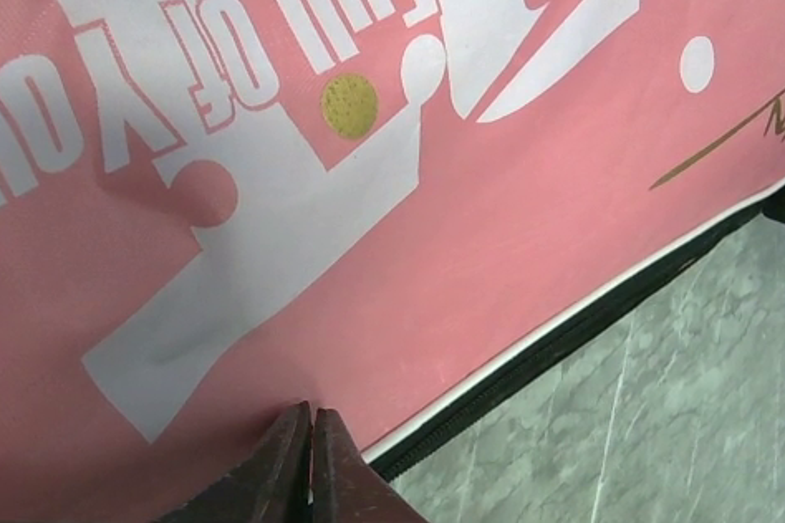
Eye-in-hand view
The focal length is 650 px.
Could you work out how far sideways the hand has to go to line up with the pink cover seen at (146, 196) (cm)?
left 2.6 cm

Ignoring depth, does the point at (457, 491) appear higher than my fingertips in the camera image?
no

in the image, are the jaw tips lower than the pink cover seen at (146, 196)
yes

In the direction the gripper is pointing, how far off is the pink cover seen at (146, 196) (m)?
0.007 m

